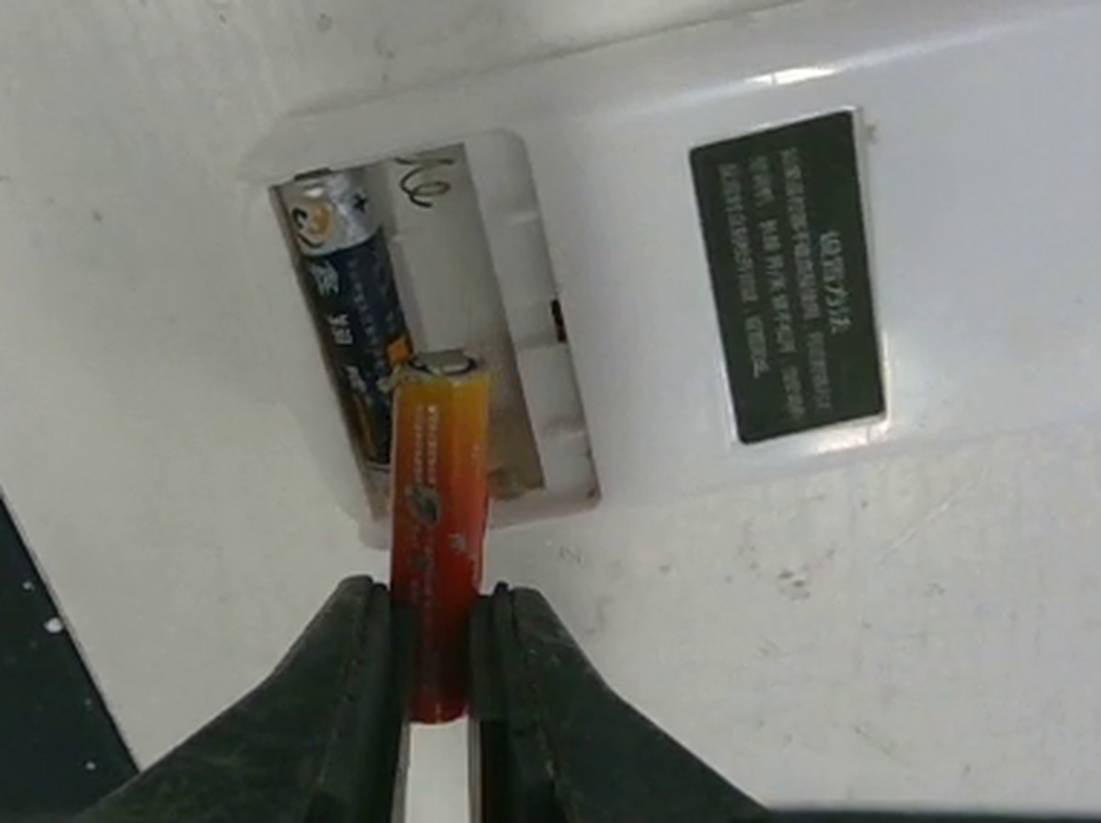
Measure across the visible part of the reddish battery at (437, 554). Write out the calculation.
Physical span ≈ 4.2 cm
Opposite edges: (434, 720), (442, 354)
Span in the image = sqrt((442 - 434)^2 + (720 - 354)^2) = 366 px
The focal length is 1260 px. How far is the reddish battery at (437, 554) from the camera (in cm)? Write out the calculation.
Depth = focal length * physical span / span in the image = 1260 * 4.2 / 366 = 14.5 cm
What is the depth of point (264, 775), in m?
0.087
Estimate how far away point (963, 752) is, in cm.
19.9
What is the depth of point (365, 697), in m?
0.106
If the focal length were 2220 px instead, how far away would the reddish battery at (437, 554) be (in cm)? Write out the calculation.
Depth = focal length * physical span / span in the image = 2220 * 4.2 / 366 = 25.5 cm
